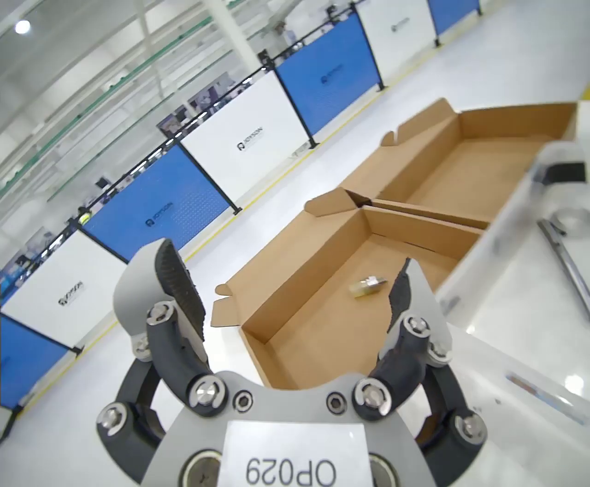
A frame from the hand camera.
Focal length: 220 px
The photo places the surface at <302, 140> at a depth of 308 cm.
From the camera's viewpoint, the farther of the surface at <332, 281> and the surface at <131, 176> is the surface at <131, 176>.
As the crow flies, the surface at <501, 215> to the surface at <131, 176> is 317 cm.
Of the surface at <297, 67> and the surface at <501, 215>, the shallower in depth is the surface at <501, 215>.
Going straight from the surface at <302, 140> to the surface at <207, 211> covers 164 cm.
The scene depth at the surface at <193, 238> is 299 cm.
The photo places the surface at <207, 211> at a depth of 292 cm.
